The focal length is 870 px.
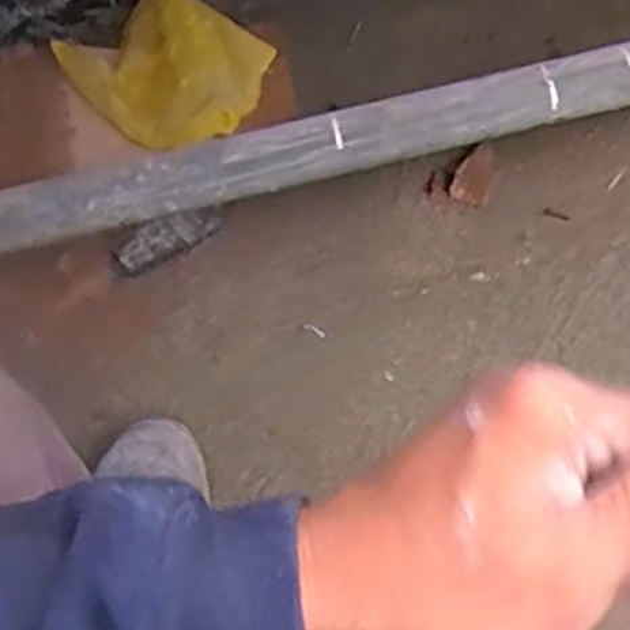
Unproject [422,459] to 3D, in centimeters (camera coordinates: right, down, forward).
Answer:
(2.9, 3.8, 23.3)

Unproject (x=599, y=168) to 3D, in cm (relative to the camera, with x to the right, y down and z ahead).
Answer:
(29.3, -15.1, 87.8)

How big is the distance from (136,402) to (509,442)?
0.655 metres

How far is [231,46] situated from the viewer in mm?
932

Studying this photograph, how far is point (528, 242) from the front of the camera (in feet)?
2.817

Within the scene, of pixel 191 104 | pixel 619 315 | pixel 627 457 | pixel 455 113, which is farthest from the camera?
pixel 191 104

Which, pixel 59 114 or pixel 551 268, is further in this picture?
pixel 59 114

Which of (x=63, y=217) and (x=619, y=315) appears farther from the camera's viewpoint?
(x=619, y=315)

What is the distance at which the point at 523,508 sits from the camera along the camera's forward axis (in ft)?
0.712

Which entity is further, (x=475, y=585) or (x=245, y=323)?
(x=245, y=323)

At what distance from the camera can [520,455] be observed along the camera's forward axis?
22.2cm

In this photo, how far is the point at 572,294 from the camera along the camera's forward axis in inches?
33.01

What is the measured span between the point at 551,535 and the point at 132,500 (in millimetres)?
114

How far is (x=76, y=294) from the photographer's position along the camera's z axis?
0.865 meters

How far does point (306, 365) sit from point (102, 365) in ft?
0.666

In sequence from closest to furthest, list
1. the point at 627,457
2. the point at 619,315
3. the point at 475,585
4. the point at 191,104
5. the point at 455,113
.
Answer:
the point at 475,585 < the point at 627,457 < the point at 455,113 < the point at 619,315 < the point at 191,104

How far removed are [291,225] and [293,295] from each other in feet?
0.243

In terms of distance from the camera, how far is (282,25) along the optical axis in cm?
101.2

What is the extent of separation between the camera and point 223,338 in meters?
0.842

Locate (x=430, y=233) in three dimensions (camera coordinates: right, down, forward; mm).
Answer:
(116, -82, 864)

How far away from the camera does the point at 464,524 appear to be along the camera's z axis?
0.217m

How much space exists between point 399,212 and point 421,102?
23.0cm

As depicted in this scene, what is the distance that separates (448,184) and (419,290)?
0.125 m
